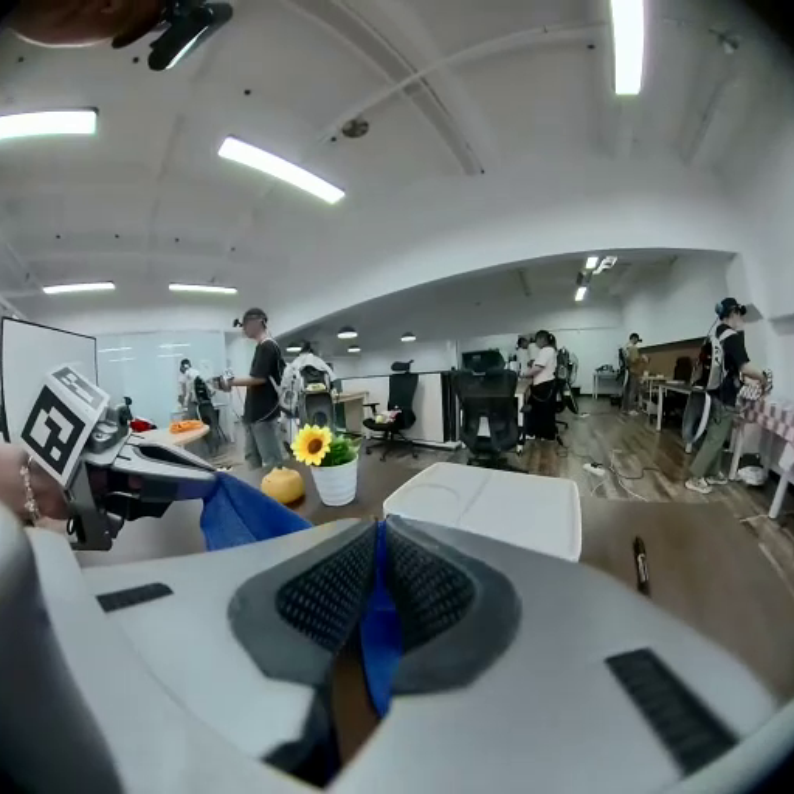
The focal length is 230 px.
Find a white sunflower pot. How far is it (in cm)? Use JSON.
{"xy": [335, 484], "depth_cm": 46.6}
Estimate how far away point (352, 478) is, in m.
0.49
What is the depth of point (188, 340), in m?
3.85
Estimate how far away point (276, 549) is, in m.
0.07
